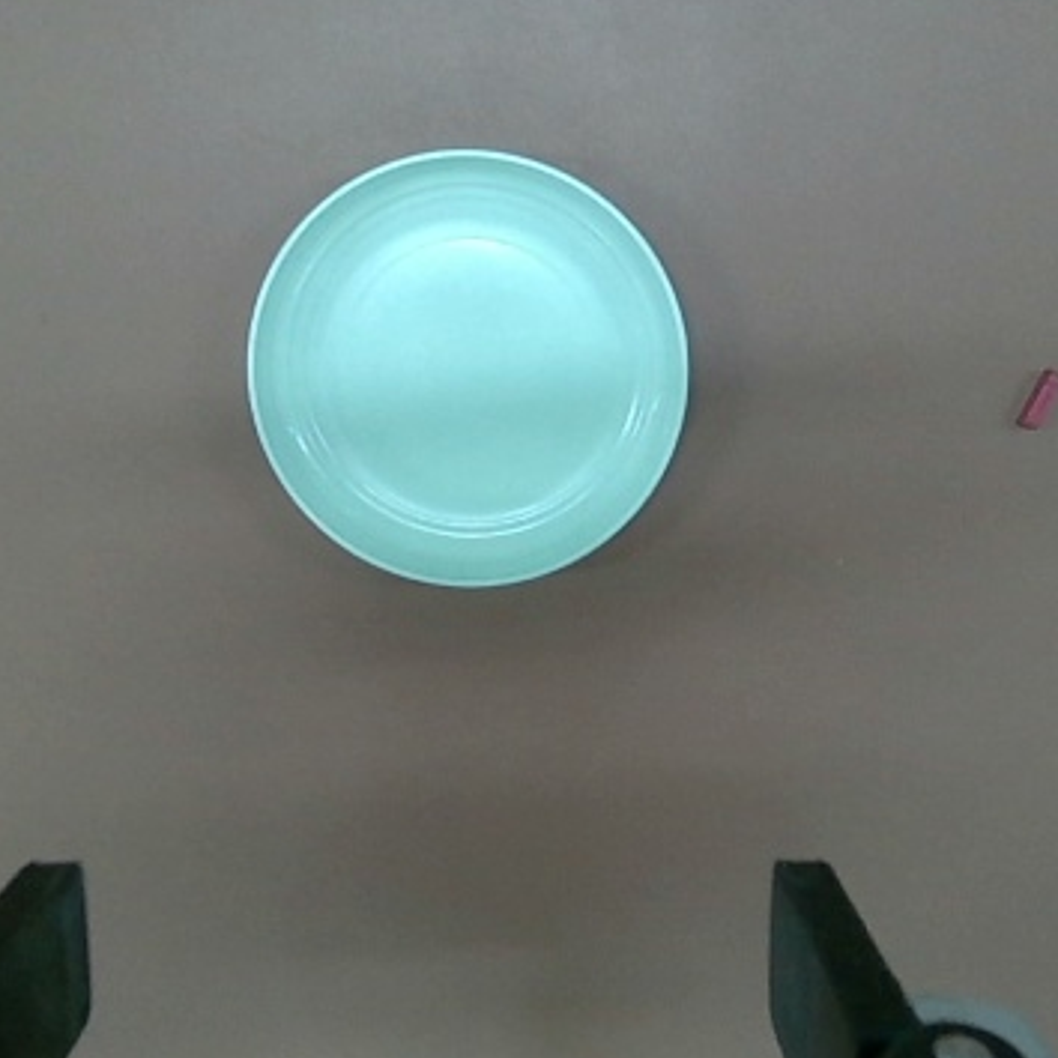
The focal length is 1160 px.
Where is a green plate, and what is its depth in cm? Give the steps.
Location: (470, 369)
Endpoints: (249, 369), (688, 369)
Size in pixels = 688 - 249 = 439 px
True size: about 19.8 cm
Distance = focal length * true size / size in pixels = 1160 * 19.8 / 439 = 52.3 cm
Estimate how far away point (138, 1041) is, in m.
0.629
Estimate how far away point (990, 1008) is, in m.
0.605
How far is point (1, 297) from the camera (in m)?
0.544
